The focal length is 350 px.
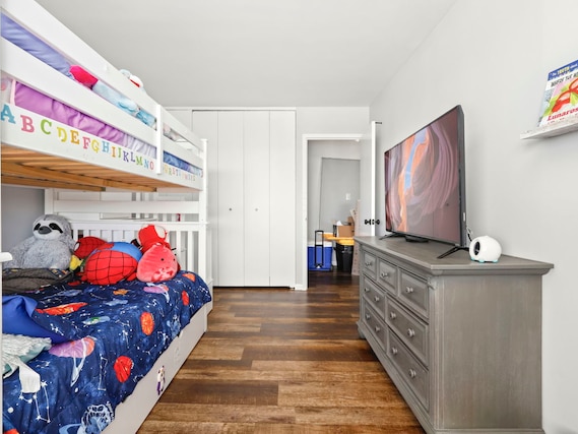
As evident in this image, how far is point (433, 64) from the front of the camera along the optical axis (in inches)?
97.5

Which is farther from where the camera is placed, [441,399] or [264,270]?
[264,270]

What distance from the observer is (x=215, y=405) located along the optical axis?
173 centimetres

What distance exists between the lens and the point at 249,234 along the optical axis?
4336 millimetres

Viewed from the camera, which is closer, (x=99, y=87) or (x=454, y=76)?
(x=99, y=87)

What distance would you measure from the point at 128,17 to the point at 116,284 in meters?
1.71

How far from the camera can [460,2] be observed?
210 centimetres

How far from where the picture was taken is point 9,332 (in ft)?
3.48

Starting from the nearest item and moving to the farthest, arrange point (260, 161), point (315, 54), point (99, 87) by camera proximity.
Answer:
point (99, 87)
point (315, 54)
point (260, 161)

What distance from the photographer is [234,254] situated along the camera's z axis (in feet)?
14.2

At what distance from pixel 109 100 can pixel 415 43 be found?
227cm

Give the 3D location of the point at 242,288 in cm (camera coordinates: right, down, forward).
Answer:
(-58, 88, 430)

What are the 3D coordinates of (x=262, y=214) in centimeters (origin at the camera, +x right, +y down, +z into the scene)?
(-33, -2, 434)

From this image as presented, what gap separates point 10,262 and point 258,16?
7.44 ft

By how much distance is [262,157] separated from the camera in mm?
4327

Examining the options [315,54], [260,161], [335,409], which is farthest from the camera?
[260,161]

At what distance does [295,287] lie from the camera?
431cm

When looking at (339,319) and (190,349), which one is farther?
(339,319)

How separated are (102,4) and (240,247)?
9.34ft

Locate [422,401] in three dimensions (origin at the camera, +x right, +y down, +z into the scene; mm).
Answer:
(564, 786, 1510)

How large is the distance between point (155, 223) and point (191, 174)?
21.6 inches

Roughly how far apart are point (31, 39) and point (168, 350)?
152 cm

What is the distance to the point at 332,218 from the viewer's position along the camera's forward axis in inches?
240
